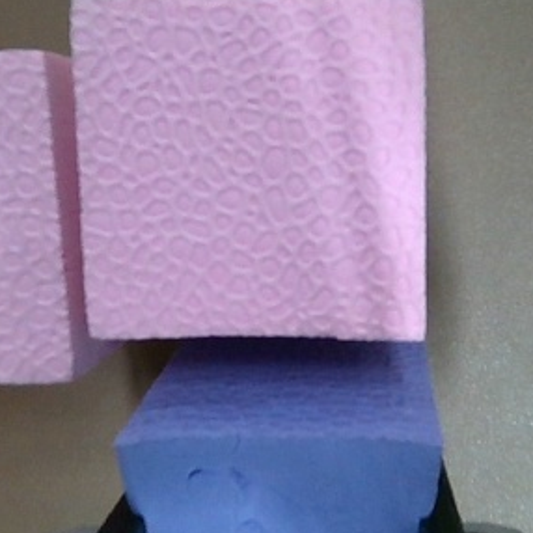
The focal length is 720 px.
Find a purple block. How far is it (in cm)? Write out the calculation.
Position in the image: (282, 459)
Opposite edges: (129, 501), (433, 501)
Span in the image = 433 − 129 = 304 px
True span ≈ 5.1 cm
Distance from the camera = focal length × true span ÷ span in the image = 720 × 5.1 ÷ 304 = 12.1 cm
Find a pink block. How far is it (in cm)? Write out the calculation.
Position in the image: (252, 123)
Opposite edges: (81, 164), (423, 164)
Span in the image = 423 − 81 = 342 px
True span ≈ 5.9 cm
Distance from the camera = focal length × true span ÷ span in the image = 720 × 5.9 ÷ 342 = 12.4 cm
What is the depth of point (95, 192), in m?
0.124
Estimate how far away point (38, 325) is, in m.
0.128
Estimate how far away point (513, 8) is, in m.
0.181
